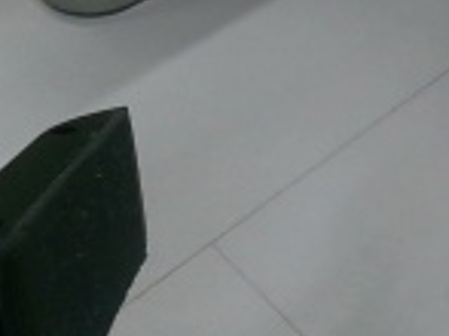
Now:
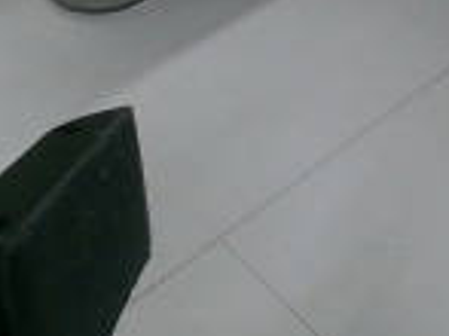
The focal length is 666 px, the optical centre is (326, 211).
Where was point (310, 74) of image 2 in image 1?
[303, 78]
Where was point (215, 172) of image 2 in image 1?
[207, 176]
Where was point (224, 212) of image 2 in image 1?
[216, 216]
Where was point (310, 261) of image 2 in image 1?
[302, 265]
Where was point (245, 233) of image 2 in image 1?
[238, 237]
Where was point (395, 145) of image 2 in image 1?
[388, 149]
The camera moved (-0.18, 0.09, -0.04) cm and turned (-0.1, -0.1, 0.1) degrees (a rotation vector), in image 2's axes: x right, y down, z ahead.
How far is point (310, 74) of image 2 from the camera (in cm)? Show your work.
In image 1: (303, 78)
Lens distortion: small
Without the rotation = (303, 78) rotated by (0.1, 0.1, -0.1) degrees = (304, 77)
Shift in x = 304 - 310 = -6 px, too small to triangulate
Depth ≈ 21.9 cm
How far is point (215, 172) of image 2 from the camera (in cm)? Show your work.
In image 1: (207, 176)
Lens distortion: small
Without the rotation = (207, 176) rotated by (0.1, 0.1, -0.1) degrees = (208, 175)
Shift in x = 208 - 215 = -7 px, too small to triangulate
Depth ≈ 19.5 cm
